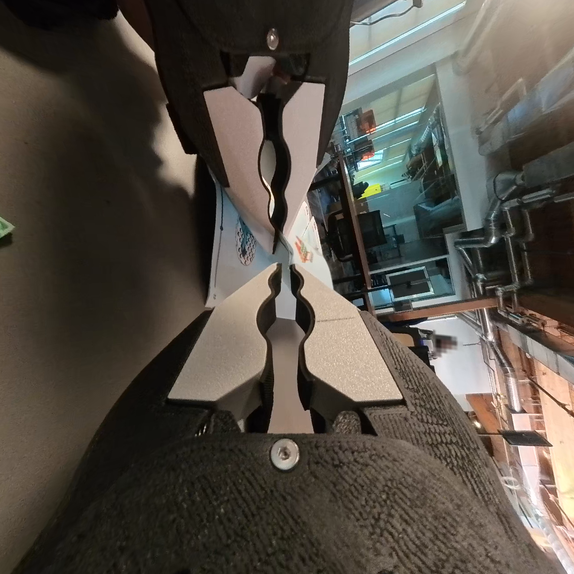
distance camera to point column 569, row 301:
3.17 m.
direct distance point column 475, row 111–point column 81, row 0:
5.67 m.
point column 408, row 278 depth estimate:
1.94 m.
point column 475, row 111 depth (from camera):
3.93 m.
